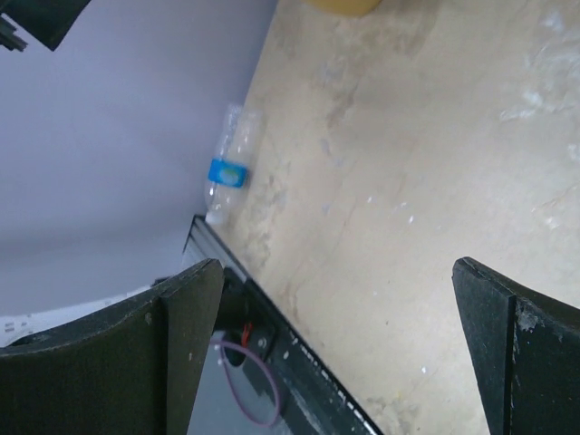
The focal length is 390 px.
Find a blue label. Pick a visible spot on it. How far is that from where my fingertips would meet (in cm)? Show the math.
Where the fingertips would meet: at (336, 264), depth ≈ 15.0 cm
Blue label: at (227, 174), depth ≈ 71.8 cm
Ahead = object depth − fingertip depth = 71.8 − 15.0 = 56.8 cm
Right of the fingertips ≈ -20.5 cm
Down from the fingertips ≈ -10.4 cm
Total distance = √(ahead² + right² + down²) = √(56.8² + (-20.5)² + (-10.4)²) = 61.3 cm
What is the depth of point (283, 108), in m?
0.670
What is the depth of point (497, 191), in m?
0.381
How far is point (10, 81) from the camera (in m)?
0.579
